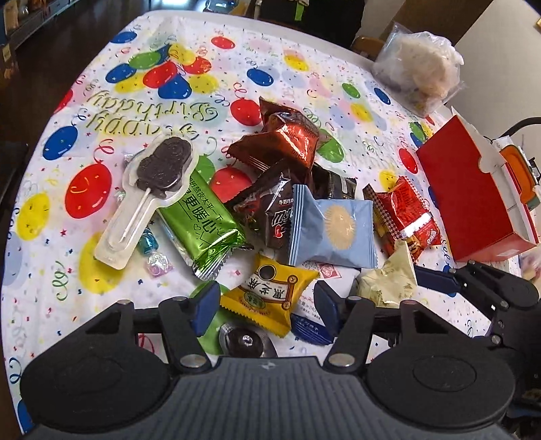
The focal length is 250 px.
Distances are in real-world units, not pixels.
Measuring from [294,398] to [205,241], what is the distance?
0.14 meters

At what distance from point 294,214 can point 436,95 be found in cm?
50.8

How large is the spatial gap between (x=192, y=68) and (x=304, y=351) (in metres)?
0.35

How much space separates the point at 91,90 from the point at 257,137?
21.8 cm

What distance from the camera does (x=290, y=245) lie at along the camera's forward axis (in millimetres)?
185

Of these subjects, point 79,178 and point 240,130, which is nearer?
point 79,178

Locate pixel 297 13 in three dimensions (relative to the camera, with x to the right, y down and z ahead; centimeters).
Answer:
(20.9, -152.4, 133.2)

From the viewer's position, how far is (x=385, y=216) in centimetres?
23.9

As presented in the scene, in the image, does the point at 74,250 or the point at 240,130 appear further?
the point at 240,130

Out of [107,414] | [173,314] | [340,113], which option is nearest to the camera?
[107,414]

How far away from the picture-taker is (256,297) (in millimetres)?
159

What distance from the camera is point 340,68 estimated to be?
1.393ft

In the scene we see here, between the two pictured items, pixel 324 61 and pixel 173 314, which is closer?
pixel 173 314

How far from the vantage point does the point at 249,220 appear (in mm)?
184

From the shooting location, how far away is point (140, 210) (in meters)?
0.16

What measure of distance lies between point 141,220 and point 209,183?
0.07m

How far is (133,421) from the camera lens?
0.04m

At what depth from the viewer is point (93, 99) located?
0.21 m

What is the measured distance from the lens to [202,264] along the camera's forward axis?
0.552ft

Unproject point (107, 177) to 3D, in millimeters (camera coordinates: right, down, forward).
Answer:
(-137, -41, 182)

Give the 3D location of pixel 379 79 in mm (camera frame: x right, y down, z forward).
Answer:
(253, -332, 463)

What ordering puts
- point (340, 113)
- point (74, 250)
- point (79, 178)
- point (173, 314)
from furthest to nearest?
point (340, 113) → point (79, 178) → point (74, 250) → point (173, 314)

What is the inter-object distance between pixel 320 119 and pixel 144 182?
240 millimetres
